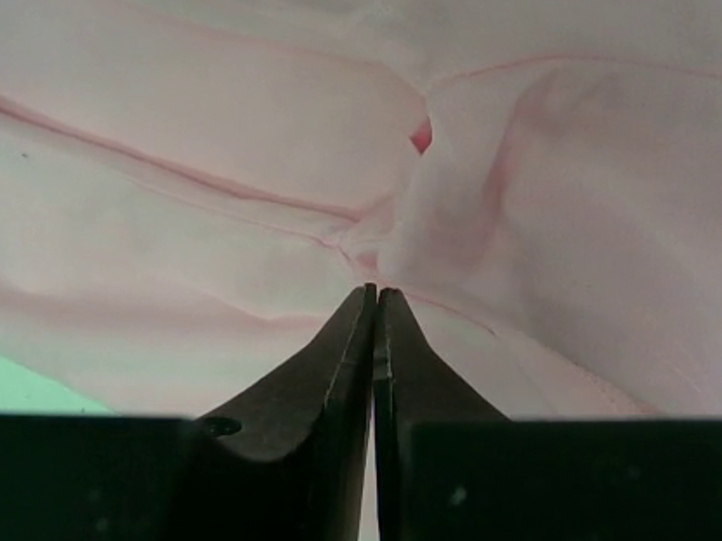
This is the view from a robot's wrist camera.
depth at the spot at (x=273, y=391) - 0.092 m
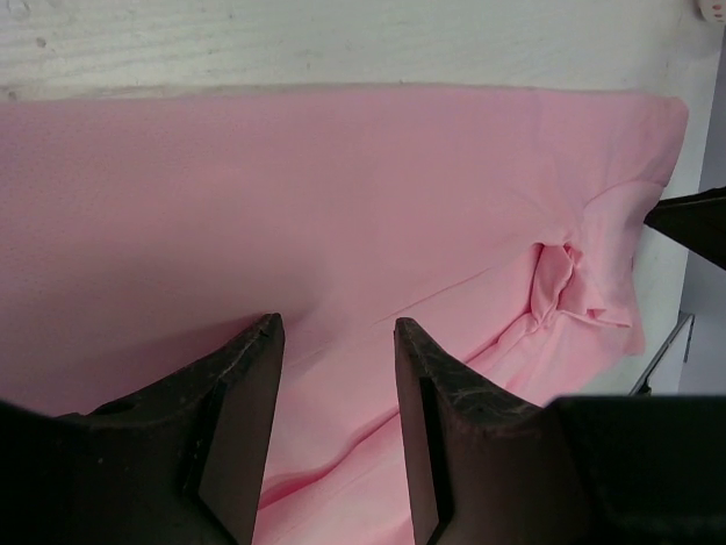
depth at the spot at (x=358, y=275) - 0.189 m
